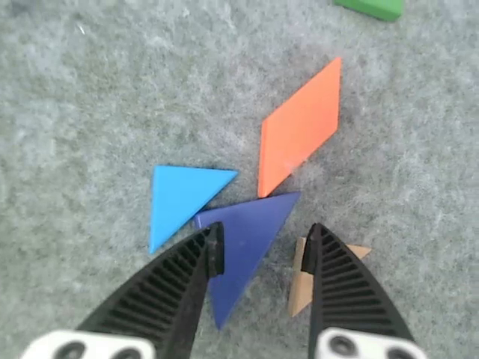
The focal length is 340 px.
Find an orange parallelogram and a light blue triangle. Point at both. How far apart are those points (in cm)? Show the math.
Orange parallelogram: pixel (299, 127), depth ≈ 15.3 cm
Light blue triangle: pixel (176, 197), depth ≈ 13.6 cm
Offset in the image plane ≈ 6.1 cm
Depth offset = 15.3 − 13.6 = 1.7 cm
Total distance = √(offset in the image plane² + depth offset²) = √(6.1² + 1.7²) = 6.3 cm
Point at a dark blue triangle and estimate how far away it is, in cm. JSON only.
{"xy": [243, 242], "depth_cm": 14.3}
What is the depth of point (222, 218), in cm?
14.1
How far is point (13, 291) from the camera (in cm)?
12.6
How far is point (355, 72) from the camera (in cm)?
17.0
